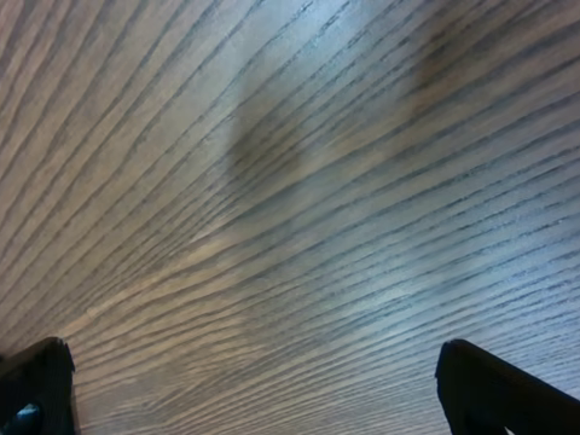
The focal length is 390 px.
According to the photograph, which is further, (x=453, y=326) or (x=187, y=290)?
(x=187, y=290)

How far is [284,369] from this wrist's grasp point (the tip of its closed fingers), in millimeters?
124

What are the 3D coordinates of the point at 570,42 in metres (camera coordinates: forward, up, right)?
(0.121, 0.051, 0.082)

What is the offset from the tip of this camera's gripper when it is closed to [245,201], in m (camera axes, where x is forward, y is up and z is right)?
(0.073, 0.041, -0.010)

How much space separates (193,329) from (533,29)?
192mm

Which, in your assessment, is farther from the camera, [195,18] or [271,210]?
[271,210]

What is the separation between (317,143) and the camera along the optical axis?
15.0 cm

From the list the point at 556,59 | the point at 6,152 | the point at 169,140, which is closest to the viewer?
the point at 556,59

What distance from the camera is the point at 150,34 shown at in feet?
0.469

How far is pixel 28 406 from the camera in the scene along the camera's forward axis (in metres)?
0.074

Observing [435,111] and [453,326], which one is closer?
[435,111]

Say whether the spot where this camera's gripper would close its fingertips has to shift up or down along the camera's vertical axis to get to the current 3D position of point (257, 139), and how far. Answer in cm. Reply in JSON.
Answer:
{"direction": "up", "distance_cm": 6.5}

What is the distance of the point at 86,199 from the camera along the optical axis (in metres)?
0.185

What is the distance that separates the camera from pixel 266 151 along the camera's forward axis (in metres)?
0.155

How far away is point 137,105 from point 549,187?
15.7 centimetres

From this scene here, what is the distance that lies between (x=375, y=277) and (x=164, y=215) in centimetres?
9.9

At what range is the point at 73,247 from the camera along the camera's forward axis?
202mm

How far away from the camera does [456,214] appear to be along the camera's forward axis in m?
0.152

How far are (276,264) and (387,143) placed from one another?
2.84 inches

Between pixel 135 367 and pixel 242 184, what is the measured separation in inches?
5.99

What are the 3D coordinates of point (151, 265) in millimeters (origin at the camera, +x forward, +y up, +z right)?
(196, -25, -71)

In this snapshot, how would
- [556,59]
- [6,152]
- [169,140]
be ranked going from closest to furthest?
[556,59], [169,140], [6,152]

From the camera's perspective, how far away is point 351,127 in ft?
0.474

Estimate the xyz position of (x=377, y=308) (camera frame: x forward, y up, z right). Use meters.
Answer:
(0.179, -0.041, 0.039)

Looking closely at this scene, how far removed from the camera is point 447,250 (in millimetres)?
159

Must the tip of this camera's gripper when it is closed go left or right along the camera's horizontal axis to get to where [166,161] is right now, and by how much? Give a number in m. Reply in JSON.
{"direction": "left", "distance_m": 0.045}

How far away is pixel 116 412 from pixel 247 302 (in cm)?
15.9
